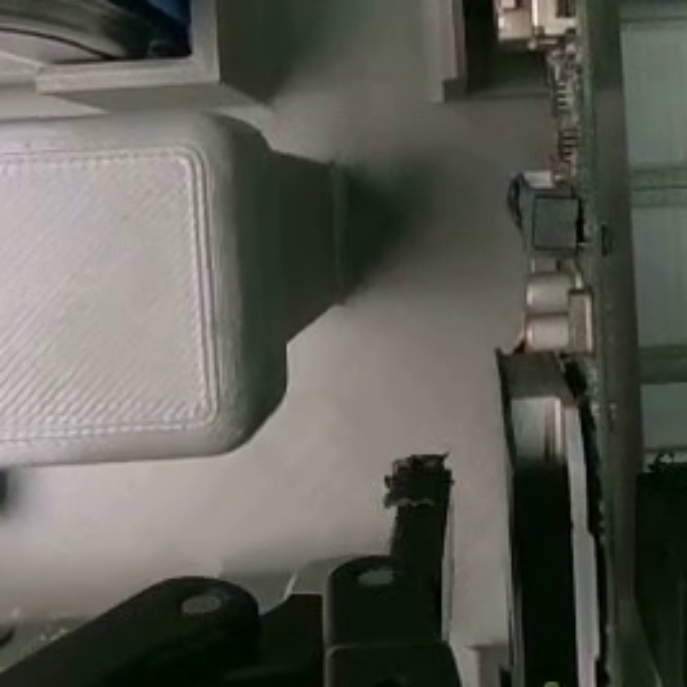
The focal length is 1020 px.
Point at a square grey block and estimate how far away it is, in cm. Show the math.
Location: (94, 290)
Edges: (115, 115), (134, 461)
Size in the image = √((134 - 115)² + (461 - 115)²) = 347 px
Real size ≈ 2.8 cm
Distance = focal length · real size / size in the image = 1020 · 2.8 / 347 = 8.2 cm
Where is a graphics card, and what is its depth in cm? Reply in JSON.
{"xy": [551, 626], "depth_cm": 14.9}
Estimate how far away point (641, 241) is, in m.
0.230
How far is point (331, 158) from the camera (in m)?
0.223
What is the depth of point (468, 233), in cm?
22.4
